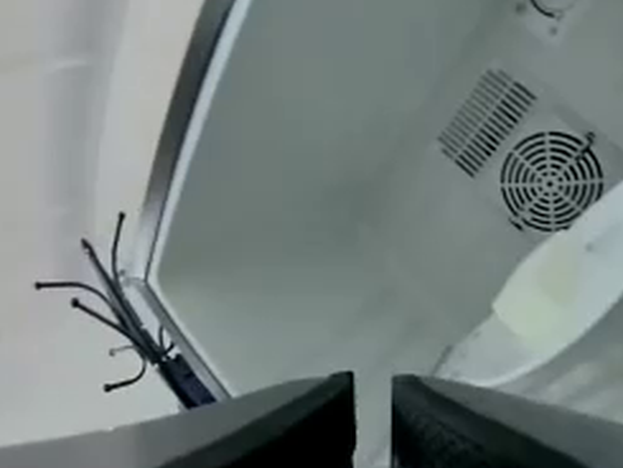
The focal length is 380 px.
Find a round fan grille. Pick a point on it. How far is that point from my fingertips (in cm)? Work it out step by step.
Where the fingertips would meet: pixel (345, 360), depth ≈ 10.7 cm
Round fan grille: pixel (553, 179), depth ≈ 29.1 cm
Ahead = object depth − fingertip depth = 29.1 − 10.7 = 18.4 cm
Right of the fingertips ≈ 15.5 cm
Down from the fingertips ≈ -5.4 cm
Distance = √(ahead² + right² + down²) = √(18.4² + 15.5² + (-5.4)²) = 24.7 cm
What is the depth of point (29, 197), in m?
2.594
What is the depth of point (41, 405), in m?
2.585
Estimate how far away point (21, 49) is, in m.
1.973
